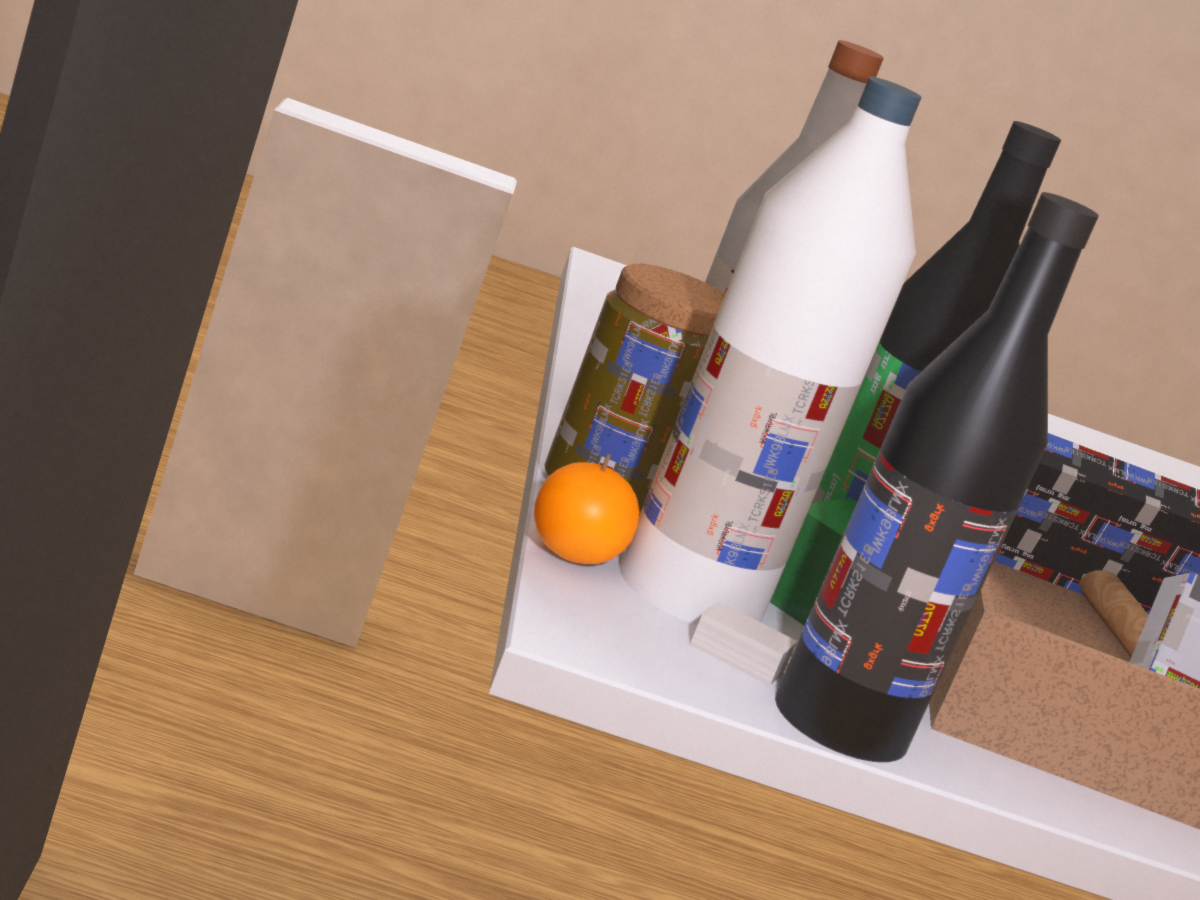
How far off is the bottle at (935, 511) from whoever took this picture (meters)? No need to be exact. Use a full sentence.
The bottle at (935, 511) has a depth from the camera of 1.1 m.
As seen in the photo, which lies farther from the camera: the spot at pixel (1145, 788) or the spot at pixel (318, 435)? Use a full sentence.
Between the spot at pixel (1145, 788) and the spot at pixel (318, 435), the one lying at greater depth is the spot at pixel (318, 435).
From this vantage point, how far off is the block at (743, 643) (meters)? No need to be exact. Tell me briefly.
The depth of the block at (743, 643) is 1.1 m.
